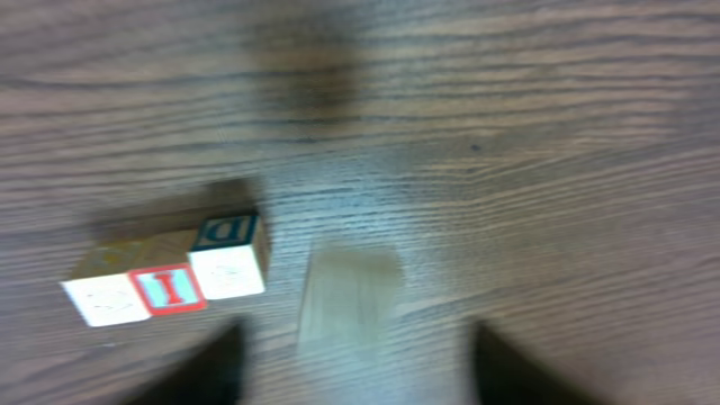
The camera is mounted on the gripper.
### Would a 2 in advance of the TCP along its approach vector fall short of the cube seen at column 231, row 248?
yes

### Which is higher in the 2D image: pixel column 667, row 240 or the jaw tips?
Pixel column 667, row 240 is higher in the 2D image.

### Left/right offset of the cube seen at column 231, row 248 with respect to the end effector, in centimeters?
5.8 cm to the left or so.

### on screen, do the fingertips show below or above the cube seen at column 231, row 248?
In the camera image, the fingertips are below the cube seen at column 231, row 248.

